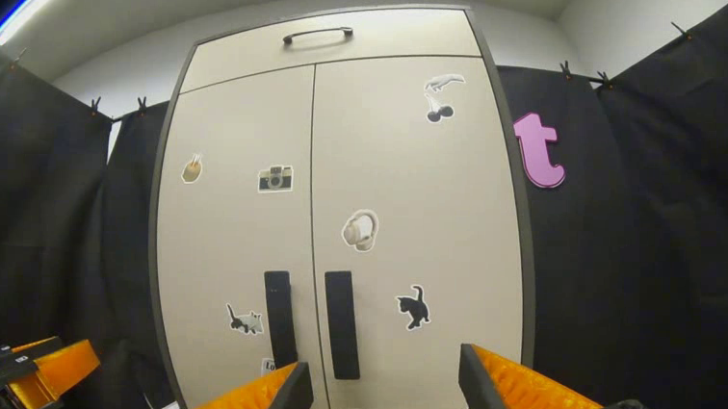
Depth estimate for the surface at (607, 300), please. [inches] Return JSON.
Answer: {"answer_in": 27.6}
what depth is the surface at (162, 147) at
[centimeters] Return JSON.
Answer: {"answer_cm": 43.7}
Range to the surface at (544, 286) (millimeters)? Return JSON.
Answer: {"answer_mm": 816}
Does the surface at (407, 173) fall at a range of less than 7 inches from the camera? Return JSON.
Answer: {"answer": false}
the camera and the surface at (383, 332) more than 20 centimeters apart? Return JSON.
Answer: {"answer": true}
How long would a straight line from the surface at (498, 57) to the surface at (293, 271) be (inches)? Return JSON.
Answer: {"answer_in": 68.0}
